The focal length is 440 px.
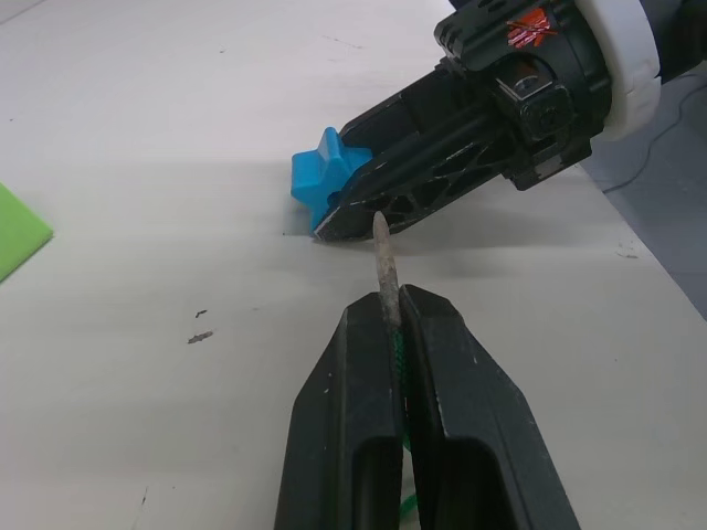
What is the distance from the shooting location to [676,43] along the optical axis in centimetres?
13.1

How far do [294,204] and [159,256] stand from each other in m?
0.056

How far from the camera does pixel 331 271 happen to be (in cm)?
15.3

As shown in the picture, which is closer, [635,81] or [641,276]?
[635,81]

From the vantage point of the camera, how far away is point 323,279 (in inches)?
5.92

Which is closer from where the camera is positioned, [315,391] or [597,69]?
[315,391]

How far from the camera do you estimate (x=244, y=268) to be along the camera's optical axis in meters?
0.154

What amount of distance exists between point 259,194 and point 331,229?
0.048m

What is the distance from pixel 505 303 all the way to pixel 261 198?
0.107m

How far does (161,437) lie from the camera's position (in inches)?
4.31

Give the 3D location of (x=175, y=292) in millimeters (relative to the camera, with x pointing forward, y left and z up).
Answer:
(146, 59, -9)

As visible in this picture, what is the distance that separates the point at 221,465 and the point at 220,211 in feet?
0.340

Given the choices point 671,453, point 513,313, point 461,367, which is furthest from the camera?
point 513,313

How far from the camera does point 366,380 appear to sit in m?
0.065

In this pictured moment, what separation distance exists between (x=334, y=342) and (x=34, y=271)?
13.4 centimetres

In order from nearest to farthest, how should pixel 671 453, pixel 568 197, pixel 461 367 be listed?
1. pixel 461 367
2. pixel 671 453
3. pixel 568 197

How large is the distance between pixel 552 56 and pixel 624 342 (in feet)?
0.291

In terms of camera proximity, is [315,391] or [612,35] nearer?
[315,391]

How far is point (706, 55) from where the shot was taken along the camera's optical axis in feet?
0.444

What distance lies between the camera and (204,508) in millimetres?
98

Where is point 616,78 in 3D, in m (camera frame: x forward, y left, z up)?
(0.119, -0.073, 0.051)

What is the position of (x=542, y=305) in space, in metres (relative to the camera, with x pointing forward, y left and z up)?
(0.145, -0.064, -0.014)

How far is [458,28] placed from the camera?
5.41 inches
